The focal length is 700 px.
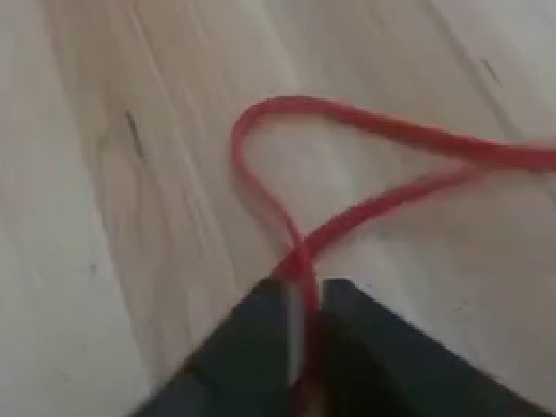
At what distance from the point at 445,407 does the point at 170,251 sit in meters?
0.060

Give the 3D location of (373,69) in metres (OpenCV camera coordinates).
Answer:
(0.017, -0.026, 0.130)

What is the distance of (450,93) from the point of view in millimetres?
126

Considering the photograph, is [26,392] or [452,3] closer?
[26,392]

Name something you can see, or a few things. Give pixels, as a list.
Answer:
- red rubber band (450, 148)

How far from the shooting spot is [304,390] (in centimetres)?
10.3

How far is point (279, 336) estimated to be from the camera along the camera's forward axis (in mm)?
86

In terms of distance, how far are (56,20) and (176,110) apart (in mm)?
34

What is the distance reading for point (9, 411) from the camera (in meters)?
0.103

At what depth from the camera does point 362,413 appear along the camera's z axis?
8.7cm

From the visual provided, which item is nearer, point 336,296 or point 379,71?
point 336,296

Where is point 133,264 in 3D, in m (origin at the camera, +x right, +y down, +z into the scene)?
(-0.024, 0.009, 0.115)

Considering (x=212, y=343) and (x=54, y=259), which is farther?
(x=54, y=259)

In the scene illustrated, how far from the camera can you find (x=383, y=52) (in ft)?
0.430

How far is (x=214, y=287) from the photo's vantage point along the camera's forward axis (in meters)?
0.113

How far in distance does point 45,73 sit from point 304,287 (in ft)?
0.216

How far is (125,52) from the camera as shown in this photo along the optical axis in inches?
5.33

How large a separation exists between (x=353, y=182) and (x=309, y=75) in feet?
0.084
